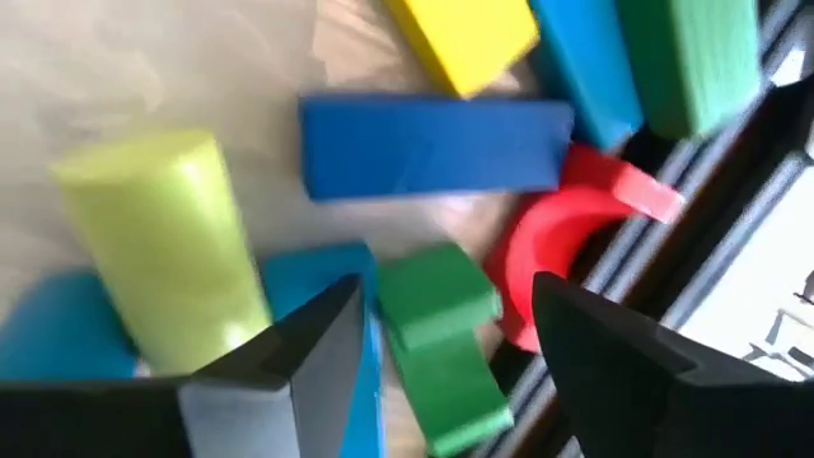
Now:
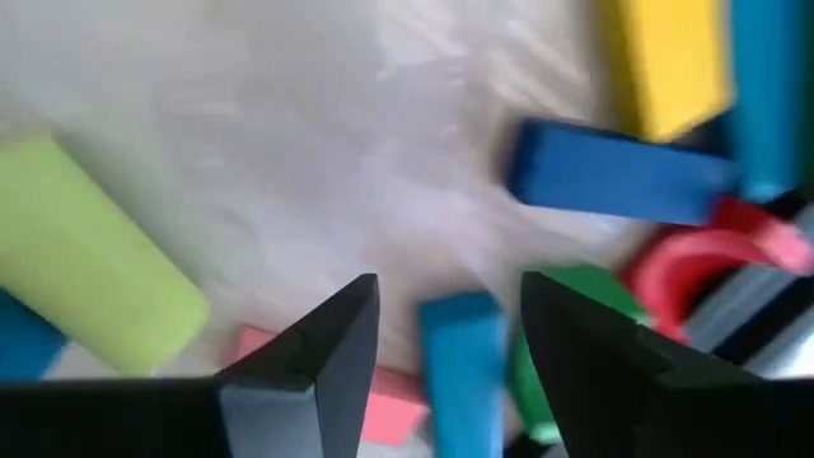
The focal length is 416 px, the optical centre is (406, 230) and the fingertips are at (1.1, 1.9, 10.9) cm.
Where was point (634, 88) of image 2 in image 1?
[423, 35]
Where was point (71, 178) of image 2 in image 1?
out of view
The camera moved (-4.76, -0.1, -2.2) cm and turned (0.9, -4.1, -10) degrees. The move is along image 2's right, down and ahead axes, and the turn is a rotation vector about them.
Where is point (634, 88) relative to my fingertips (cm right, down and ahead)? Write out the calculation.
Same point in image 1: (423, 35)
Lens distortion: small
With the camera's turn undone = (423, 35) rotated by (-0.9, 4.1, 10) degrees = (486, 50)
Shift in x = 486 - 634 = -148 px
Pixels from centre = 486 - 406 = 80 px
Depth = (focal length · move right - pixels from centre · move ahead) / shift = (416 · (-4.76) - 80 · (-2.2)) / (-148) = (-1980.16 - (-176)) / (-148) = -1804.16 / (-148) = 12.2 cm
Right of the camera = (x - centre x) · depth / focal length = (634 - 406) · 12.2 / 416 = 6.7 cm
Down from the camera = (y - centre y) · depth / focal length = (88 - 230) · 12.2 / 416 = -4.2 cm
Offset = (right, down, depth) - fingertips = (6.7, -4.2, 12.2) - (1.1, 1.9, 10.9) = (5.6, -6.1, 1.3) cm
Between the fingers? no
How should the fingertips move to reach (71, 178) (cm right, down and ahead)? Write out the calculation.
Same point in image 1: out of view, so can't triangulate
Estimated depth ≈ 9.8 cm
Right of the camera = (x - centre x) · depth / focal length = (71 - 406) · 9.8 / 416 = -7.9 cm
Down from the camera = (y - centre y) · depth / focal length = (178 - 230) · 9.8 / 416 = -1.2 cm
Offset = (right, down, depth) - fingertips = (-7.9, -1.2, 9.8) - (1.1, 1.9, 10.9) = (-9.0, -3.1, -1.1) cm
Between the fingers? no
